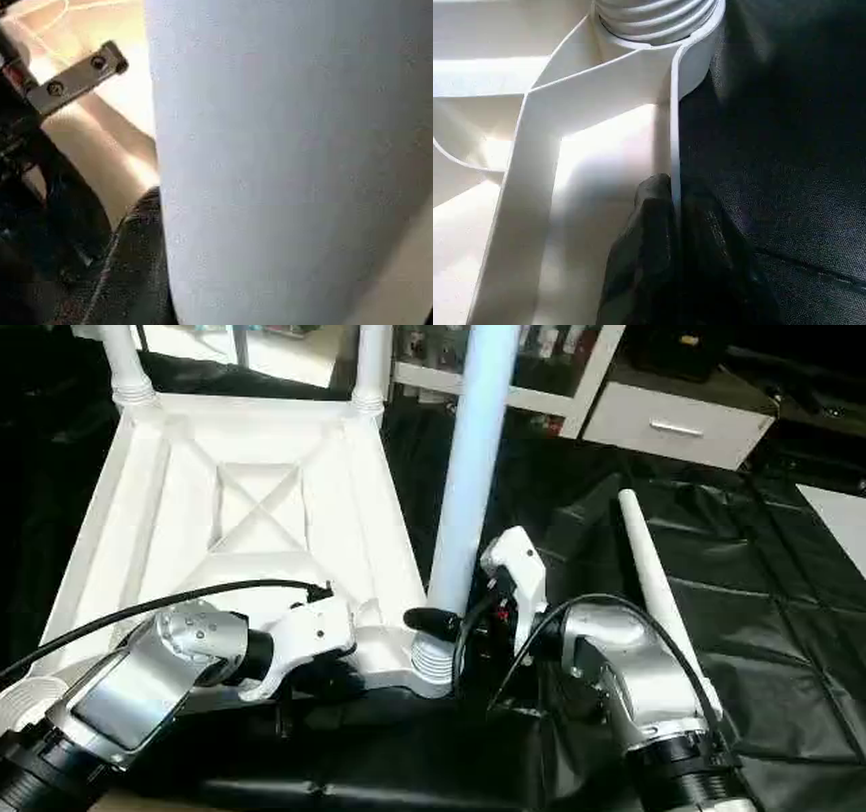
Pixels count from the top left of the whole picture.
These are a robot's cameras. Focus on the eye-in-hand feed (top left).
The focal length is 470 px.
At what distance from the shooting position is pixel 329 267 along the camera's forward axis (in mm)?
54

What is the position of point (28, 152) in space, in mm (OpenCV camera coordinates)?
(-83, -4, 213)

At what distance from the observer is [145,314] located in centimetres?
6.6

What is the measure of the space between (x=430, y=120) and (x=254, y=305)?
32mm

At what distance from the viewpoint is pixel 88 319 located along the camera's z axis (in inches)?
2.57

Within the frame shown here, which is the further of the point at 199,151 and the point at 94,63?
the point at 94,63

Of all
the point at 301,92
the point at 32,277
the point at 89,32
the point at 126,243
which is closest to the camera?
the point at 301,92

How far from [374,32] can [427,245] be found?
28 millimetres

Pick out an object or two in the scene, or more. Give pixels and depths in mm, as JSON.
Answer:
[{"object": "near-corner leg", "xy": [339, 121], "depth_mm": 44}]

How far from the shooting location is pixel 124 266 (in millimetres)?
73

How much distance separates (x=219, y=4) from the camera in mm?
42

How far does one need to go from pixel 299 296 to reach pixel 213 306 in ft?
0.044

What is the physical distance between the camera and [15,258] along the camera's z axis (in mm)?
199

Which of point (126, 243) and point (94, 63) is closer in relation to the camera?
point (126, 243)

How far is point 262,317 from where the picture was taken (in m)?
0.061

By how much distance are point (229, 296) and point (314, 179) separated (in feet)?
0.073

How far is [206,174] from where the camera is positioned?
53mm

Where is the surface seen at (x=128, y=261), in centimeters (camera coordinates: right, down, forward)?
(-1.4, 1.6, 7.4)
